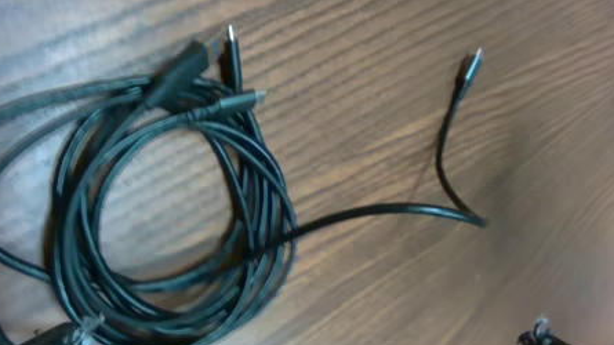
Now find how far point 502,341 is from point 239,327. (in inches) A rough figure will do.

10 inches

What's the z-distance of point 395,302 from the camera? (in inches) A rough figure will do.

12 inches

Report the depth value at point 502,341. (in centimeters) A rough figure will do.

39 centimeters

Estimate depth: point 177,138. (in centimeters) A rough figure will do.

22 centimeters

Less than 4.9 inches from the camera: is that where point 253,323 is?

nope

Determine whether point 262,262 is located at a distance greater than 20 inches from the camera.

nope

